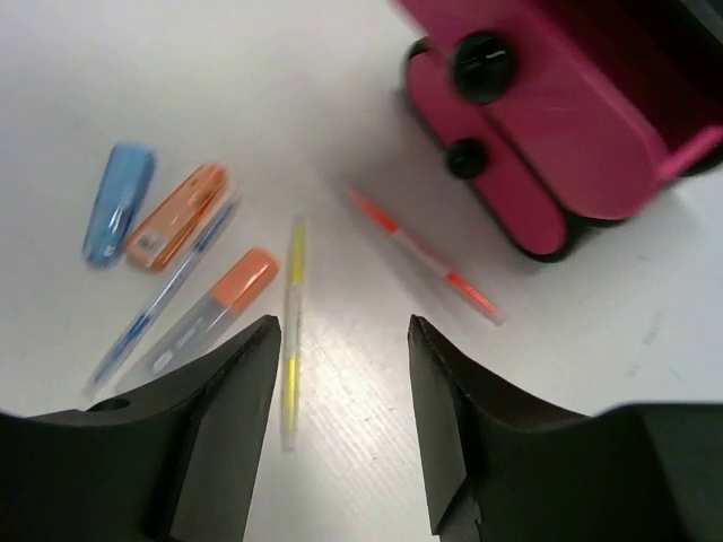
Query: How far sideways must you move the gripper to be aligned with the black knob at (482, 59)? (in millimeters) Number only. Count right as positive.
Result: +56
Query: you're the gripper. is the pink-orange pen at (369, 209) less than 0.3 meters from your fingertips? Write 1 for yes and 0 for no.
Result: 1
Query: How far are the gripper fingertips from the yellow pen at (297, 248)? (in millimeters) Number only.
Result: 161
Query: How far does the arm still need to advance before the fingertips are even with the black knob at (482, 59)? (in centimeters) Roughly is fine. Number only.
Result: 11
